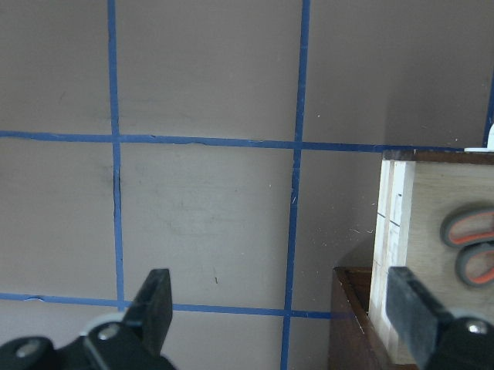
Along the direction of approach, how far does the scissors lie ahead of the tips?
around 0.197 meters

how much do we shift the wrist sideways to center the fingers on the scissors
right by 0.197 meters

